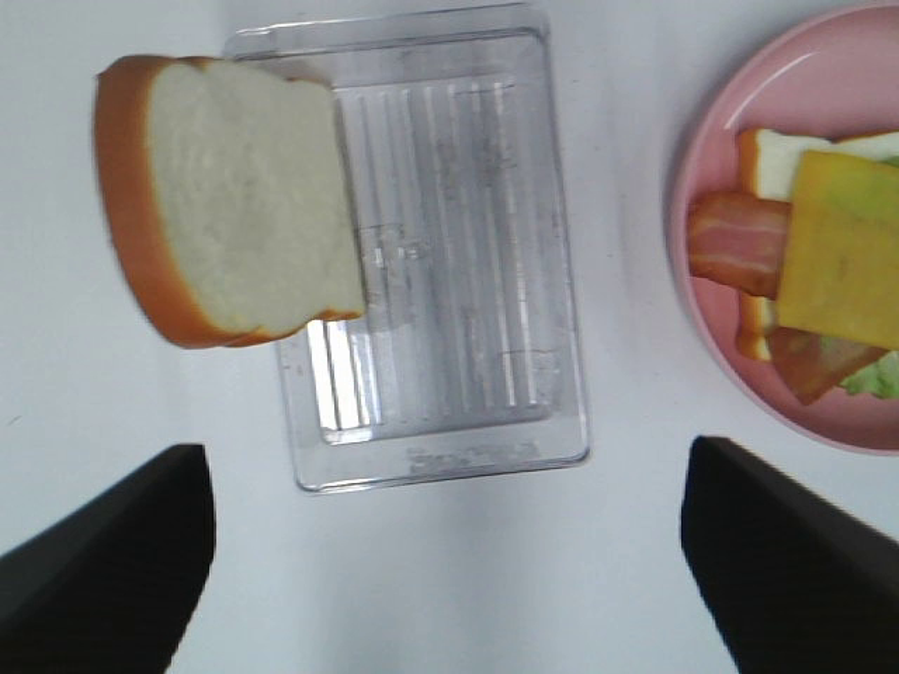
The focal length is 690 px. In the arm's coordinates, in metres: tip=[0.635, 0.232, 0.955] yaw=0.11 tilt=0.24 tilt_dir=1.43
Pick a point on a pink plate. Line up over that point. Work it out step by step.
Pink plate: at (825, 80)
Where the gripper would land: (409, 311)
Gap right in the image ≈ 0.198 m
Gap up in the image ≈ 0.116 m
Image right, in the arm's axes = (cos(yaw), sin(yaw)) = (cos(0.11), sin(0.11)) = (0.994, 0.110)
Image up, in the arm's axes = (-sin(yaw), cos(yaw)) = (-0.110, 0.994)
Move = gap right × image right + gap up × image up = 0.198 × (0.994, 0.110) + 0.116 × (-0.110, 0.994) = (0.184, 0.137) m
New position = tip + move = (0.635, 0.232) + (0.184, 0.137) = (0.819, 0.369) m
Length of the move = √(0.184² + 0.137²) = 0.229 m
Lined up already (within 0.02 m)? 0.229 ≥ 0.02, so no
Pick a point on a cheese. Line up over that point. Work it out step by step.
Cheese: at (840, 259)
Where the gripper would land: (409, 311)
Gap right in the image ≈ 0.194 m
Gap up in the image ≈ 0.032 m
Image right, in the arm's axes = (cos(yaw), sin(yaw)) = (cos(0.11), sin(0.11)) = (0.994, 0.110)
Image up, in the arm's axes = (-sin(yaw), cos(yaw)) = (-0.110, 0.994)
Move = gap right × image right + gap up × image up = 0.194 × (0.994, 0.110) + 0.032 × (-0.110, 0.994) = (0.189, 0.053) m
New position = tip + move = (0.635, 0.232) + (0.189, 0.053) = (0.824, 0.285) m
Length of the move = √(0.189² + 0.053²) = 0.196 m
Lined up already (within 0.02 m)? 0.196 ≥ 0.02, so no
